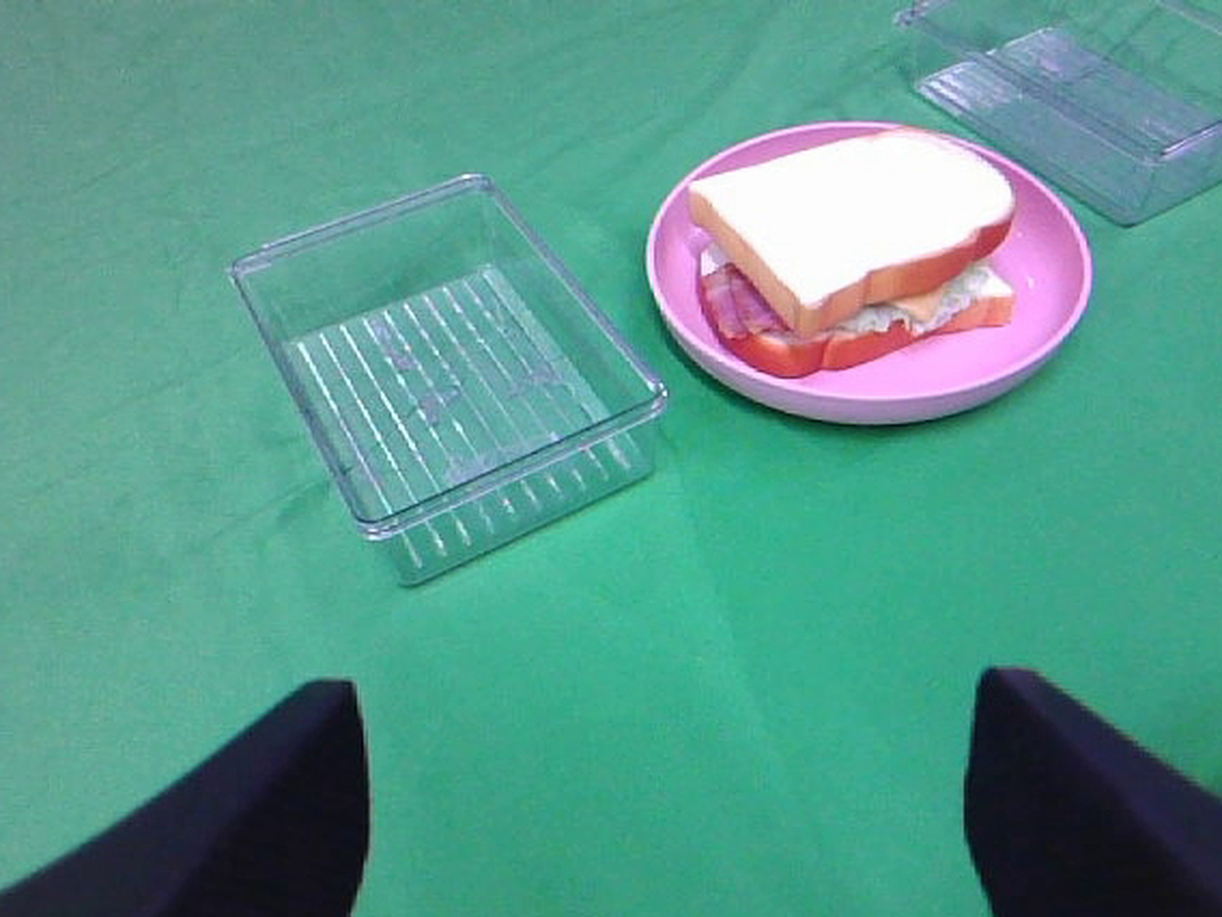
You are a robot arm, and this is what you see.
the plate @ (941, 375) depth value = 49cm
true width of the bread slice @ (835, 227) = 14cm
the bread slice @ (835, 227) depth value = 49cm
